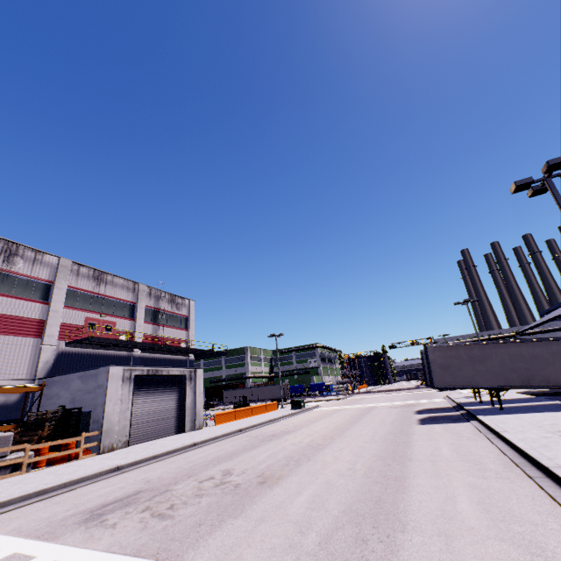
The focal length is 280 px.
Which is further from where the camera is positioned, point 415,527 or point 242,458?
point 242,458

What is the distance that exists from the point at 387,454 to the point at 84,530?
972cm

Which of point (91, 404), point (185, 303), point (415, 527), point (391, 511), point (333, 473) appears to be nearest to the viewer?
point (415, 527)

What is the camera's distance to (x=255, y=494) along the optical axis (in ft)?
26.2

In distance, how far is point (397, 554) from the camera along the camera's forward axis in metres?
4.63

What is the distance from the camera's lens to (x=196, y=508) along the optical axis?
24.4ft

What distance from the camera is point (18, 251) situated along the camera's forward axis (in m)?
21.7

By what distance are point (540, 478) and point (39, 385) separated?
2648 cm

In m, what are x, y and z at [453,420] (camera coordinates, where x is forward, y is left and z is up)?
(16.64, -10.27, -8.29)

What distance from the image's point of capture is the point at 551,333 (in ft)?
210

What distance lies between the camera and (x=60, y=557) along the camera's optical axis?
225 inches

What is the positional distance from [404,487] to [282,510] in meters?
3.26

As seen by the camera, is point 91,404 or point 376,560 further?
point 91,404

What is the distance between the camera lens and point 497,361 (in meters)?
17.2

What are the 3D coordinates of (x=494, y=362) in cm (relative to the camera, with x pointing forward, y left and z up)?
(1727, -1319, -504)

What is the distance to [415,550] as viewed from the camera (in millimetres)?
4676

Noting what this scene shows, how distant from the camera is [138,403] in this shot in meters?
19.4

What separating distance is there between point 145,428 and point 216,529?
16.1 metres

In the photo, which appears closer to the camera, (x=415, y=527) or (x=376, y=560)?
(x=376, y=560)

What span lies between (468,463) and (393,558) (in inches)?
235

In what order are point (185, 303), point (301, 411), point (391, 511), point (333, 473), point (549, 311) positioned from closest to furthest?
point (391, 511) < point (333, 473) < point (301, 411) < point (185, 303) < point (549, 311)

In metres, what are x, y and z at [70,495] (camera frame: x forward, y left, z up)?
(9.80, 7.33, -7.52)

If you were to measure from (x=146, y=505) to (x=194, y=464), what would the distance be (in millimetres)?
4777
